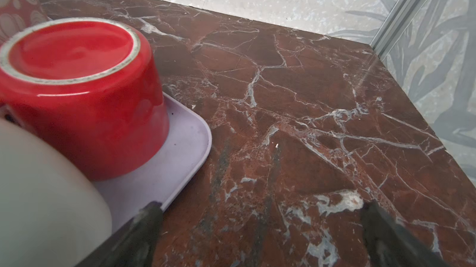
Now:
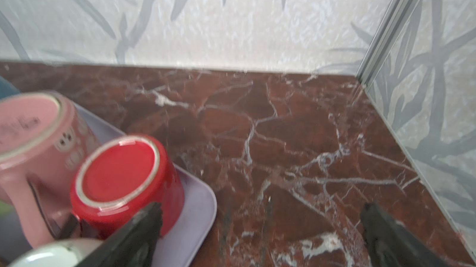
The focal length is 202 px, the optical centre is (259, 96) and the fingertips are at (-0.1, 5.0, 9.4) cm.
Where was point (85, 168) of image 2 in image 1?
[21, 36]
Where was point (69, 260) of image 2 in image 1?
out of view
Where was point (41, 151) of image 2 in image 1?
out of view
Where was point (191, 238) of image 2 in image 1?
[174, 175]
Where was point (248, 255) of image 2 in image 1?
[249, 204]
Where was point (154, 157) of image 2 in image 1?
[132, 44]
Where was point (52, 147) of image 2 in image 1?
out of view
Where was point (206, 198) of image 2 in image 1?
[198, 133]
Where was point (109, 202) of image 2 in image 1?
[52, 80]
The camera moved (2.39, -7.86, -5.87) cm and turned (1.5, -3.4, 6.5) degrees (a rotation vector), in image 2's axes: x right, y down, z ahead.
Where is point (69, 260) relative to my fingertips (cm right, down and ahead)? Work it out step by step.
In image 1: out of view, so can't triangulate
Estimated depth ≈ 14.5 cm
Right of the camera ≈ -13.7 cm
Down from the camera ≈ 11.1 cm
Offset = (right, down, depth) − fingertips = (-13.7, 11.1, 14.5) − (-0.1, 5.0, 9.4) = (-13.6, 6.1, 5.1) cm
Between the fingers? no
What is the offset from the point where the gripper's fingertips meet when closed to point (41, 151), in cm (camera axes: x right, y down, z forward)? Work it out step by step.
In image 1: out of view, so can't triangulate
Estimated depth ≈ 17.5 cm
Right of the camera ≈ -19.0 cm
Down from the camera ≈ 4.5 cm
Offset = (right, down, depth) − fingertips = (-19.0, 4.5, 17.5) − (-0.1, 5.0, 9.4) = (-18.9, -0.5, 8.1) cm
Between the fingers? no
